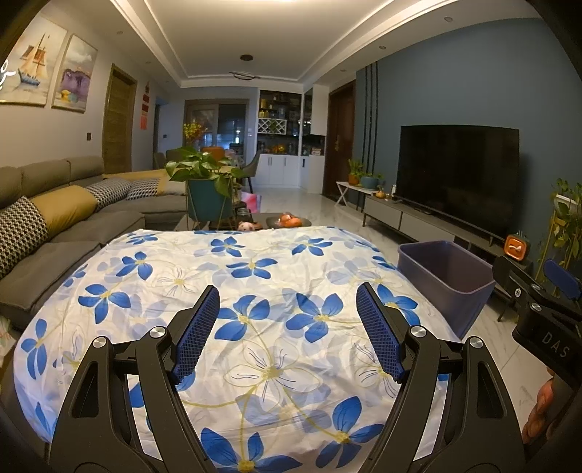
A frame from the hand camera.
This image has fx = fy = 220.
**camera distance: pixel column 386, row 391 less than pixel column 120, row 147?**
Yes

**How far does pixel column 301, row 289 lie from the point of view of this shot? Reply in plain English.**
About 0.33 m from the camera.

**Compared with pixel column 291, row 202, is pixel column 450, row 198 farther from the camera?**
No

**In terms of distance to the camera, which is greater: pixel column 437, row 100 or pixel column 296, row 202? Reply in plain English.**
Pixel column 296, row 202 is further.

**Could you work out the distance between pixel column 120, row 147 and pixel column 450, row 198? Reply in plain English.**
I'd say 4.03 m.

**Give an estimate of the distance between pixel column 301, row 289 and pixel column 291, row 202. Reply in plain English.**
Best guess: 3.36 m.

